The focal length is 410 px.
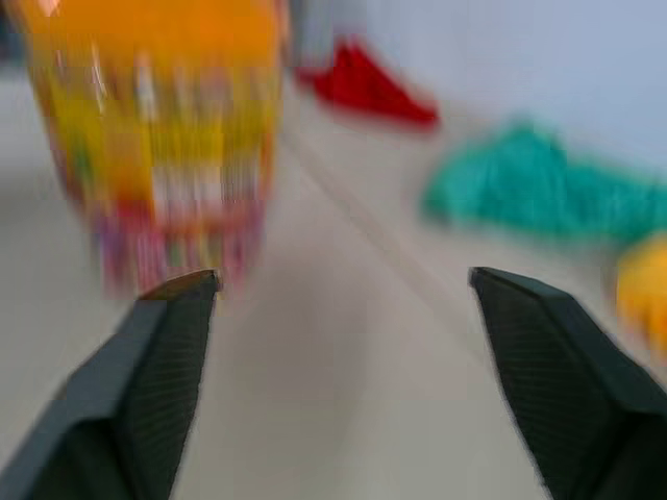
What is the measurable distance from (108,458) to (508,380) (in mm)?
74

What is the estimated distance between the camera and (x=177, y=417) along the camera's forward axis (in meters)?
0.073

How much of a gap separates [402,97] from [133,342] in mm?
571

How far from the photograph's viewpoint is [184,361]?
7.7 centimetres

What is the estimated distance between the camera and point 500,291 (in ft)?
0.291

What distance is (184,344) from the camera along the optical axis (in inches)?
3.06

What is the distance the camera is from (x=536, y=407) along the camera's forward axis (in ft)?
0.239

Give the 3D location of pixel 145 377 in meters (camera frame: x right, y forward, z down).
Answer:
(-0.028, 0.062, 0.019)

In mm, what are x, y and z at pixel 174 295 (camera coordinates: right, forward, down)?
(-29, 78, 9)

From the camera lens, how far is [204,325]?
92mm

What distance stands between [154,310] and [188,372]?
0.050ft

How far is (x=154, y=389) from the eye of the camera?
0.212 ft

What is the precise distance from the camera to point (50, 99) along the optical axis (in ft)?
0.550

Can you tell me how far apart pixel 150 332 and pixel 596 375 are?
0.070 metres

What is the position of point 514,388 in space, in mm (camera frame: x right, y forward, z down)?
(37, 81, 28)

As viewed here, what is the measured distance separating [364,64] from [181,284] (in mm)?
579

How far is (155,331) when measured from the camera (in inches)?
2.65
